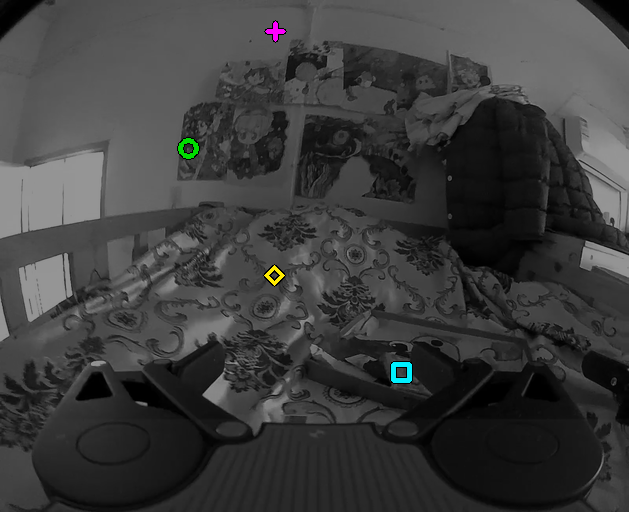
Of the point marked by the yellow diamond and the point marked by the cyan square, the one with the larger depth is the point marked by the yellow diamond.
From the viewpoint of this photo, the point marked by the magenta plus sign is 1.019 m away.
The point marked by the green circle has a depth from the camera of 1.162 m.
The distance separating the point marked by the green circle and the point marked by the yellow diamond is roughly 0.902 m.
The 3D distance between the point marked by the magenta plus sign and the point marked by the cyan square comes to 1.471 m.
